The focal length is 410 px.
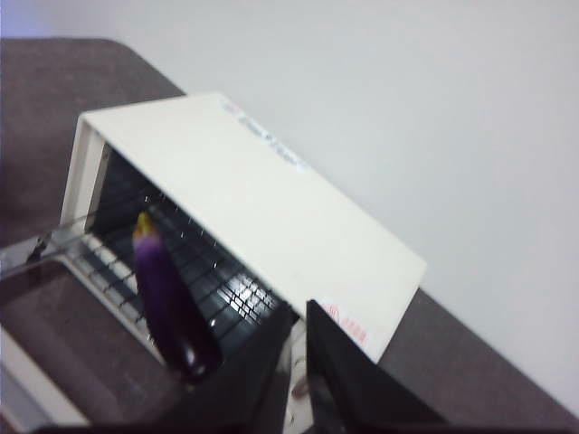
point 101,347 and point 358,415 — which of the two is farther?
point 101,347

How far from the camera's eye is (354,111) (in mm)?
739

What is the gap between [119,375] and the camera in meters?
0.438

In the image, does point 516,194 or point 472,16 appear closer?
point 472,16

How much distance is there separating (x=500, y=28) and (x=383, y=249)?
14.96 inches

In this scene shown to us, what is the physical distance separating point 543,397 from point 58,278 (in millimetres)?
820

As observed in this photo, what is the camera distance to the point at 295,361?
1.200ft

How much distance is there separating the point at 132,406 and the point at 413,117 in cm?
58.3

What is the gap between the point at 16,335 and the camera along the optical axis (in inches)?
16.43

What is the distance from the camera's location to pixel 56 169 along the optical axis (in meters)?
0.593

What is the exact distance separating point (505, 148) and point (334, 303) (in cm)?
44.3

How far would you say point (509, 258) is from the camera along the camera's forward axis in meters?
0.704

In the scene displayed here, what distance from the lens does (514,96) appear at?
61.0 cm

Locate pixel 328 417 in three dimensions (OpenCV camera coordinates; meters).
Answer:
(0.007, 0.041, 0.084)

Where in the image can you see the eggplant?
(172, 312)

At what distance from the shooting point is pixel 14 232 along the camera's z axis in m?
0.494

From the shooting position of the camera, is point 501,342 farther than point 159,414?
Yes

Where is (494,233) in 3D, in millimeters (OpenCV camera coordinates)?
(338, 31, 700)

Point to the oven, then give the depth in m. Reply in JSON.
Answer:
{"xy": [253, 194], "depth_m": 0.428}
